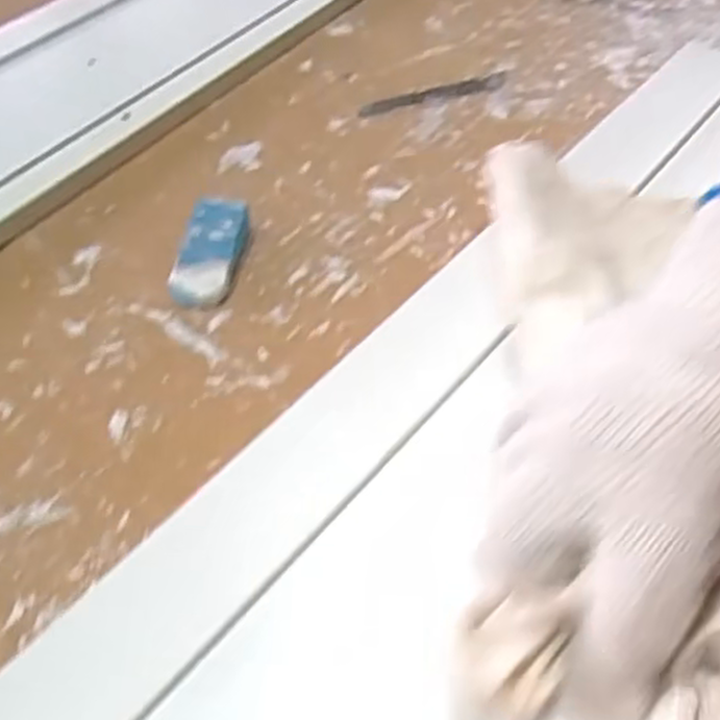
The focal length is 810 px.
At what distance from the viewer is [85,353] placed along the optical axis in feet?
1.10

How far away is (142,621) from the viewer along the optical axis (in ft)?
0.77

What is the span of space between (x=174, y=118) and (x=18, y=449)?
23.5 cm

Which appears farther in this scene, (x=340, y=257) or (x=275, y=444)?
(x=340, y=257)

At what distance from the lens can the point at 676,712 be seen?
0.20m

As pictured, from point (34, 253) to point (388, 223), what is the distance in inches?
6.64

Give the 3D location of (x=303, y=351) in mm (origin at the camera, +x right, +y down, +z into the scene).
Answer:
(-23, -3, 332)

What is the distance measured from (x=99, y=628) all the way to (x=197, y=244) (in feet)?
0.61

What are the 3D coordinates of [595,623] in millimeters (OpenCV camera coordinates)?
(59, 66, 203)

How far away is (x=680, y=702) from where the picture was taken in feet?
0.65

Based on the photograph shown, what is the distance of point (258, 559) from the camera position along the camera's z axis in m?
0.25

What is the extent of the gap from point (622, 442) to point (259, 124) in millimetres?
328

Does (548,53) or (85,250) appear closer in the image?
(85,250)

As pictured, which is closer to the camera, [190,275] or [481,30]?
[190,275]

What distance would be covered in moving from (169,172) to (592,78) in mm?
256

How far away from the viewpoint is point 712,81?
0.46m

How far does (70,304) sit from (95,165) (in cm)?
10.4

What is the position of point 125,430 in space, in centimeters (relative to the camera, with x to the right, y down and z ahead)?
(-8.9, 2.7, 30.5)

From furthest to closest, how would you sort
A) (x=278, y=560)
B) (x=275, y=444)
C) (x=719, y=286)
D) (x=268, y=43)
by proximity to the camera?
(x=268, y=43)
(x=275, y=444)
(x=278, y=560)
(x=719, y=286)

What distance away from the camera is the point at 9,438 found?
0.31 metres

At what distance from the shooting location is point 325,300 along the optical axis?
1.161 feet

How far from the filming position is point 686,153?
427 mm

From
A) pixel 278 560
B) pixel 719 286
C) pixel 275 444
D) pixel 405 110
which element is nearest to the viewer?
pixel 719 286
